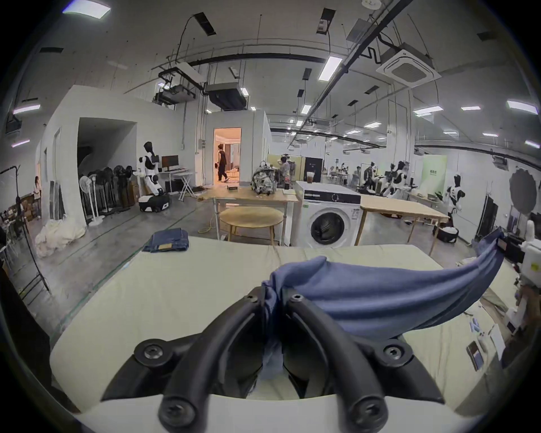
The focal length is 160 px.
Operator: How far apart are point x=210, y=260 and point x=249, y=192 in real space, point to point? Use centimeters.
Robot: 102.5 centimeters
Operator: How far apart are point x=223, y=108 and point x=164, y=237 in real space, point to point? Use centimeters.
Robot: 599.4 centimeters
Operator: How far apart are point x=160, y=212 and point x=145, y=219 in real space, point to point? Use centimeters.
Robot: 48.2 centimeters
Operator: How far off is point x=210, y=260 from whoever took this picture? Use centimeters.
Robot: 76.8 centimeters
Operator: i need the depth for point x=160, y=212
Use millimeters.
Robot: 3050 millimeters
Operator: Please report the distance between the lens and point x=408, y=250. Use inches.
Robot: 35.9 inches
